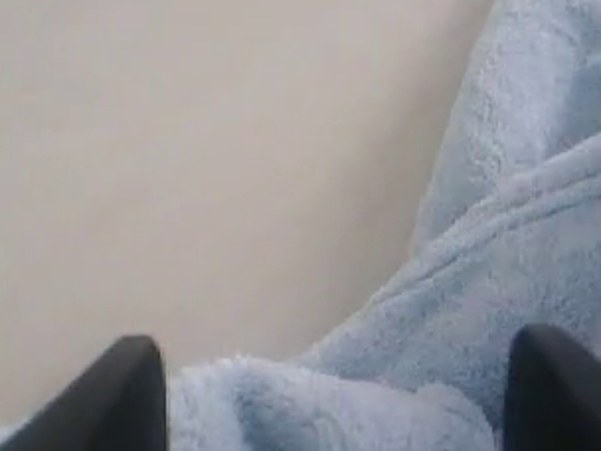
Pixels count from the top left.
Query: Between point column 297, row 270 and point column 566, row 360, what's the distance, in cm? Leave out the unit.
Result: 19.8
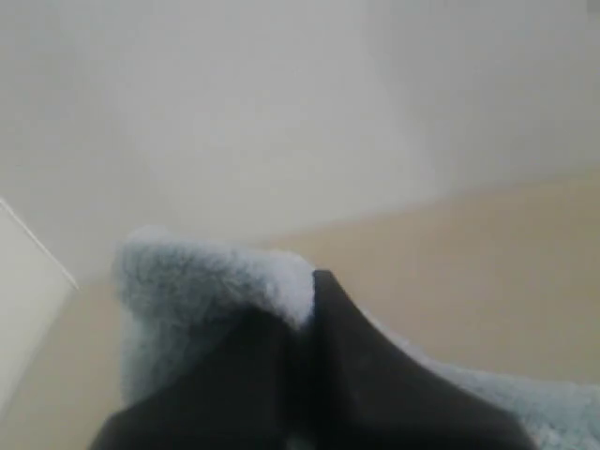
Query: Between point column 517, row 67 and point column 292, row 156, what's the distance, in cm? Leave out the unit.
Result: 27.0
